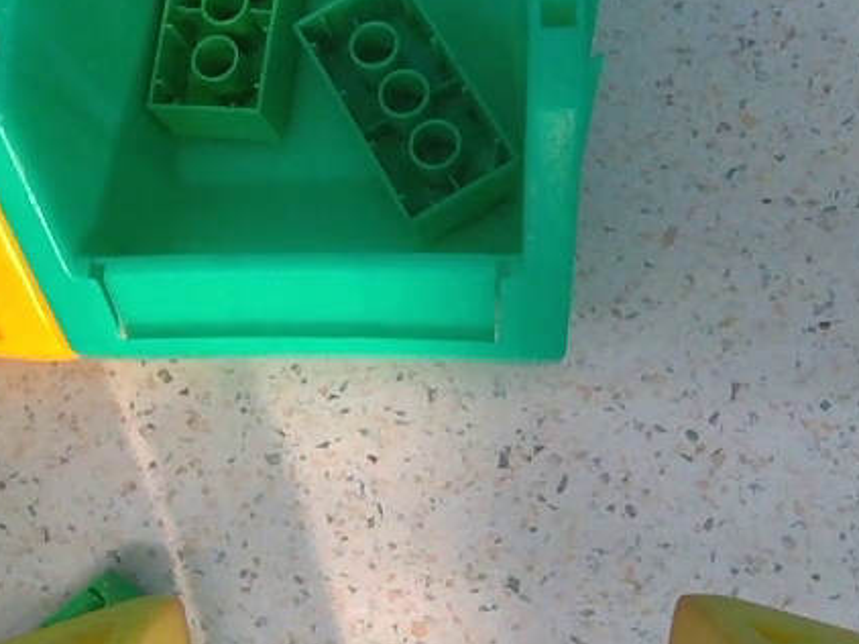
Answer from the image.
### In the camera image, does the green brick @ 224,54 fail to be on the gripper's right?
yes

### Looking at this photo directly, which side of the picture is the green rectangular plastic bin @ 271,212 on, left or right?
left

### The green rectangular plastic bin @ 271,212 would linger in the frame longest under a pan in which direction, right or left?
left

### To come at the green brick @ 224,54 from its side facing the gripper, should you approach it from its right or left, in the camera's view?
right

